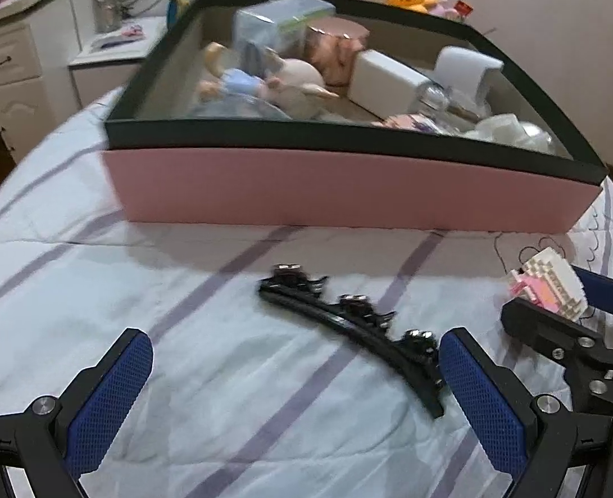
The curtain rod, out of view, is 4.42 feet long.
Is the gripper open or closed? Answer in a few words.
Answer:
It is open.
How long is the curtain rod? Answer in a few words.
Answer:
4.42 feet
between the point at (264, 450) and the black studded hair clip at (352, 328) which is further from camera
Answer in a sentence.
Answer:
The more distant is the black studded hair clip at (352, 328).
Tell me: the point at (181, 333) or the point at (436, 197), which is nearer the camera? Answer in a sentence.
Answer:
The point at (181, 333) is closer.
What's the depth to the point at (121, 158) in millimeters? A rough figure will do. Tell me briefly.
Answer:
127 millimeters or so.
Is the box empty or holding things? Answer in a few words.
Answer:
Holding things
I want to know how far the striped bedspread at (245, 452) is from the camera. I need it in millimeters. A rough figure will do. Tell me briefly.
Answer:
Estimated at 105 millimeters.
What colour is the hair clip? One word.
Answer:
Black
